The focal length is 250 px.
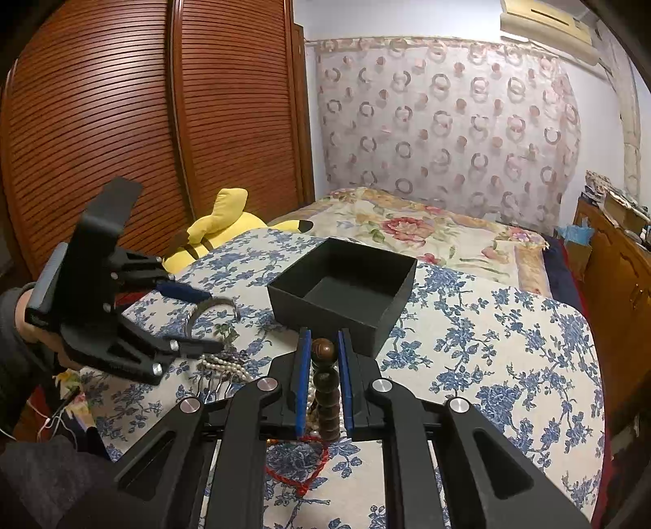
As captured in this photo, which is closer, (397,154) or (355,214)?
(355,214)

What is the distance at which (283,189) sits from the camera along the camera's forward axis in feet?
4.34

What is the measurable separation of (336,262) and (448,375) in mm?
211

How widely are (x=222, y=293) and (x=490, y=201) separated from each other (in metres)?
2.10

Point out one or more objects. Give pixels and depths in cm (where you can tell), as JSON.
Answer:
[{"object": "dark wooden bead bracelet", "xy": [325, 390]}, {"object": "box", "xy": [344, 294], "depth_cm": 33.3}, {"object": "blue-floral cloth", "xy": [508, 349], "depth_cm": 22.2}]

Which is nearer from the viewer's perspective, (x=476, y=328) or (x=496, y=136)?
(x=476, y=328)

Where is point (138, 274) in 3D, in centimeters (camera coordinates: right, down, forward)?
(-17.1, 0.0, 18.4)

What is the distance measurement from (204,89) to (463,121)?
179.0 cm

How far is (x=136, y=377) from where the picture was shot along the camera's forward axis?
0.410 ft

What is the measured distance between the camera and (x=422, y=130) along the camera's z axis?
1680 millimetres

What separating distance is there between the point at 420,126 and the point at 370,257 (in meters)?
1.93

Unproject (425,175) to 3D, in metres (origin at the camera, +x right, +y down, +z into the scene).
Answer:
(0.853, -0.831, 1.875)

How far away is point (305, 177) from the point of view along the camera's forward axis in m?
1.47

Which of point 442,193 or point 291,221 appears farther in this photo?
point 442,193

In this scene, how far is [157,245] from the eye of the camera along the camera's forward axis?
80.2cm

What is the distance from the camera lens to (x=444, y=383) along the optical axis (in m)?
0.21

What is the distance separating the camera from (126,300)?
697 millimetres

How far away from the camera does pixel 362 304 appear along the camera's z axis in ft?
1.03
